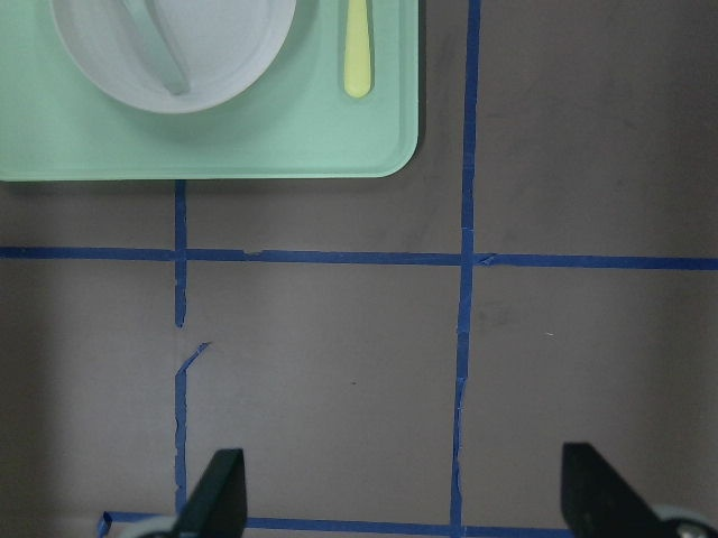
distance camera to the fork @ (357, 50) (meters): 0.425
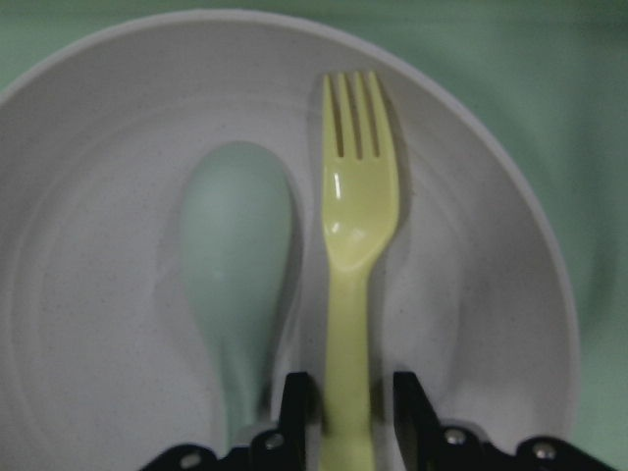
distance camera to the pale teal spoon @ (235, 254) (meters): 0.145
